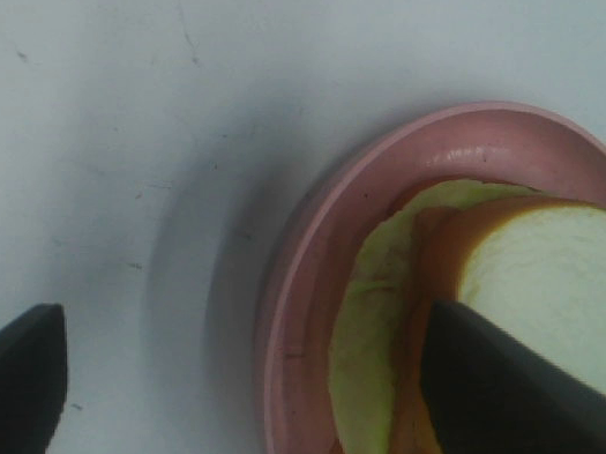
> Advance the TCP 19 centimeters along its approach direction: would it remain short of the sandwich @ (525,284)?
No
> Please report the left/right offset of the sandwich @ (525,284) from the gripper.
Just about 10.3 centimeters right.
